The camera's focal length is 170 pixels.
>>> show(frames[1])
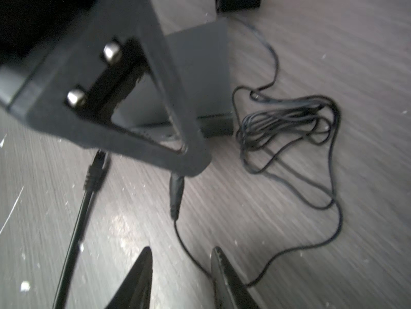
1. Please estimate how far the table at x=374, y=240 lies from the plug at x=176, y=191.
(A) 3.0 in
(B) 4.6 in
(B)
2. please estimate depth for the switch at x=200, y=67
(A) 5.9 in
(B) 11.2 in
(A)
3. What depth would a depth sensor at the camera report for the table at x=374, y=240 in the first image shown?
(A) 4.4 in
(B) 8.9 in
(A)
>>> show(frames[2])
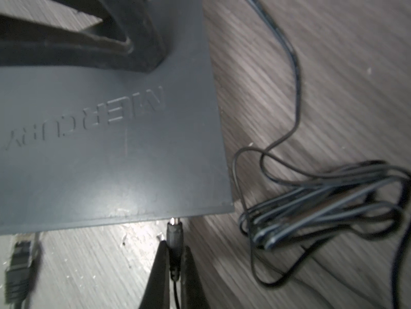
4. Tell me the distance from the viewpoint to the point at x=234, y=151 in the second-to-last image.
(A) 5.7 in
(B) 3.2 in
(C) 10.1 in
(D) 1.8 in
(A)
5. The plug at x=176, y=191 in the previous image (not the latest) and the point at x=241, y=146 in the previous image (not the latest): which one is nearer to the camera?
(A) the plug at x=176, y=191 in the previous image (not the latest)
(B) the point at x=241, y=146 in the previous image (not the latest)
(A)
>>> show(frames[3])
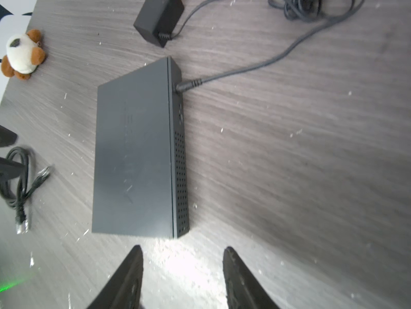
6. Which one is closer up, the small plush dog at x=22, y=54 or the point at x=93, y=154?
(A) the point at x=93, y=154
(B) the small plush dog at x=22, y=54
(A)
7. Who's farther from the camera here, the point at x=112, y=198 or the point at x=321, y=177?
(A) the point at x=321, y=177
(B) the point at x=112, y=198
(B)
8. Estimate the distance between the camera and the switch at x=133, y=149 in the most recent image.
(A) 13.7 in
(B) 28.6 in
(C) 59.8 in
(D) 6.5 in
(D)
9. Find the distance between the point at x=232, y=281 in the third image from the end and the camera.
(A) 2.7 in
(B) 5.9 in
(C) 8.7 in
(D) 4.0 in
(A)
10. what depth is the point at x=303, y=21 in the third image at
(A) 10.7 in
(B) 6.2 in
(B)
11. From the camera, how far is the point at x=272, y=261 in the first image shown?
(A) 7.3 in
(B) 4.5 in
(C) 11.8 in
(B)
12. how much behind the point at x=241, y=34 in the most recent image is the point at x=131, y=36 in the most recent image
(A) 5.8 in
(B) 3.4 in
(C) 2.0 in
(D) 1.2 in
(C)
